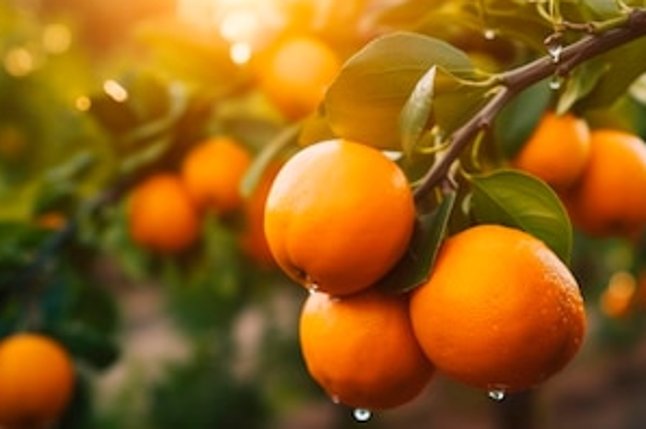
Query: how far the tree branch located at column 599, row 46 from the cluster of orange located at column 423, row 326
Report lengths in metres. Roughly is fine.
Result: About 0.15 m
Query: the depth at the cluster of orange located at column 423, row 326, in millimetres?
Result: About 469 mm
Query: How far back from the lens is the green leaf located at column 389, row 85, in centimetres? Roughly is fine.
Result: About 49 cm
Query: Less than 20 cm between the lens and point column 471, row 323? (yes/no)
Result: No
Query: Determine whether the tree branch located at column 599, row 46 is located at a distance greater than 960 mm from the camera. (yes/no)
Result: No
